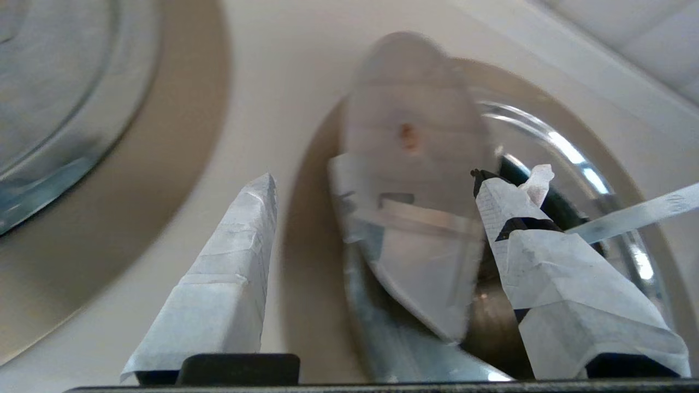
Question: What depth would a depth sensor at the camera report for pixel (293, 176)? (Unit: centimetres)
Answer: 17.5

Question: Depth estimate for pixel (612, 204), please. (Unit: centimetres)
Answer: 26.2

Question: I want to know how far pixel (544, 120) is from the camera. (Unit: centimetres)
Answer: 26.2

Question: Depth reading at pixel (536, 89)? (Unit: centimetres)
Answer: 27.5

Question: What is the depth value of pixel (613, 168)? (Unit: centimetres)
Answer: 28.0

